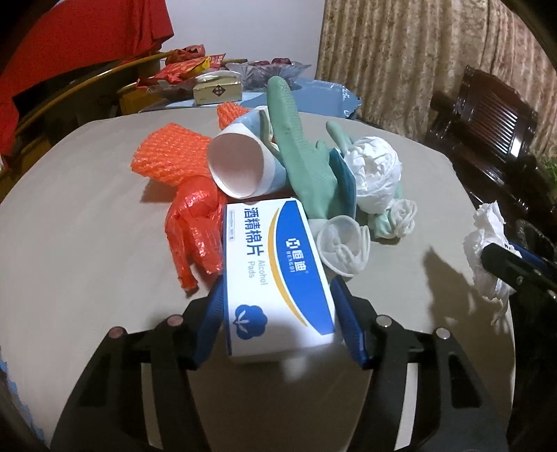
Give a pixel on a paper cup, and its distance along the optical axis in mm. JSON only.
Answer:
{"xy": [240, 163], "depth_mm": 137}

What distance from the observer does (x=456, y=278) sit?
14.7cm

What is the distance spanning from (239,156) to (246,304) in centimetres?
9.1

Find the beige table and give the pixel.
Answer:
(87, 250)

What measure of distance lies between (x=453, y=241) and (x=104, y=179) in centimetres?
46.1

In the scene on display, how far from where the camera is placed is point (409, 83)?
4.437ft

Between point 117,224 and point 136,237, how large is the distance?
0.040m

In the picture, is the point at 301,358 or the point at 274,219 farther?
the point at 274,219

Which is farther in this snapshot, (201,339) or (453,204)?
(453,204)

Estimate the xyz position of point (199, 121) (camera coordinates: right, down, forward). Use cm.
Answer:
(-15.6, -20.7, 35.6)

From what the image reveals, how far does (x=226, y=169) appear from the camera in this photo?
14.5cm

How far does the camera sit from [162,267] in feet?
0.487

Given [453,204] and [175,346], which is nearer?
[175,346]

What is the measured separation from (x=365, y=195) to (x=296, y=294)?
0.300 ft

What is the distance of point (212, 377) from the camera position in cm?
9.9

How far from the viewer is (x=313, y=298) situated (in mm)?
106

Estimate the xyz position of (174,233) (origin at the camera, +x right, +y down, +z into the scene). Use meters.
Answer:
(-0.067, 0.003, 0.124)

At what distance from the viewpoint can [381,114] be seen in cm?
175.4

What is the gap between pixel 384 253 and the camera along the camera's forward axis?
166 millimetres
